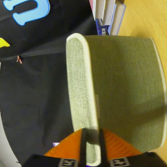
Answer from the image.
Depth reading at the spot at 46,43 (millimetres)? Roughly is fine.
1052
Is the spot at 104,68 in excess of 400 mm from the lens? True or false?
false
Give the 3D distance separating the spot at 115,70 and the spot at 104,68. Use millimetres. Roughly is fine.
17
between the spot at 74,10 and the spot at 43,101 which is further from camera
spot at 43,101
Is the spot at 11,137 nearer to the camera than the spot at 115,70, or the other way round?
spot at 115,70
